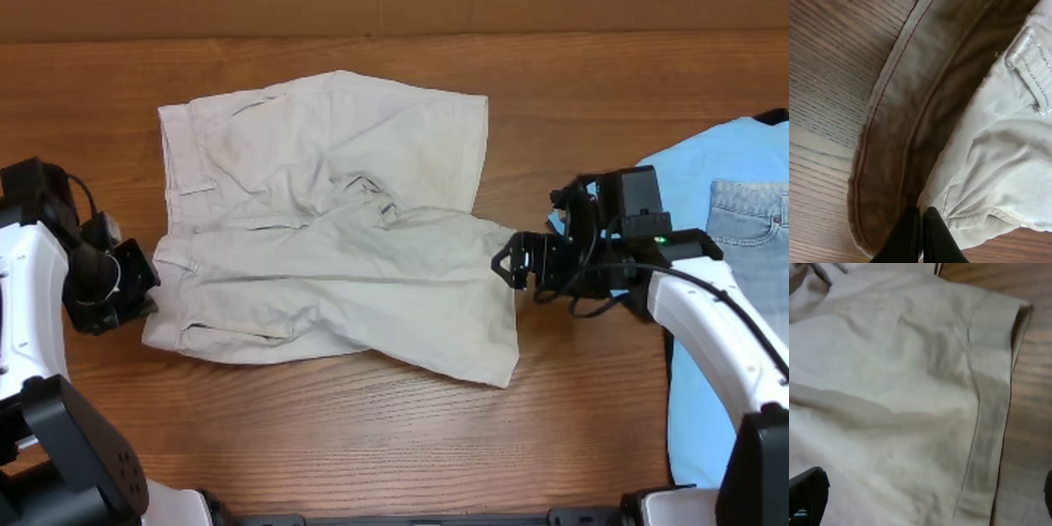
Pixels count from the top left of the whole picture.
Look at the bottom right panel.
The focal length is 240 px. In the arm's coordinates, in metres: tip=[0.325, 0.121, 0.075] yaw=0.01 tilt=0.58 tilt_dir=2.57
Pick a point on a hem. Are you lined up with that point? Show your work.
Hem: at (989, 431)
Spot straight below the gripper: (995, 429)
Error right in the picture ~ -0.004 m
Error up in the picture ~ -0.002 m
Picture right, in the arm's axes = (cos(yaw), sin(yaw)) = (cos(0.01), sin(0.01)) = (1.000, 0.010)
Picture up, in the arm's axes = (-sin(yaw), cos(yaw)) = (-0.010, 1.000)
Move = error right * picture right + error up * picture up = -0.004 * (1.000, 0.010) + (-0.002) * (-0.010, 1.000) = (-0.004, -0.002) m
Target = tip + move = (0.325, 0.121) + (-0.004, -0.002) = (0.321, 0.119) m
Length of the move = sqrt((-0.004)**2 + (-0.002)**2) = 0.004 m
Lined up (within 0.02 m)? 0.004 < 0.02, so yes
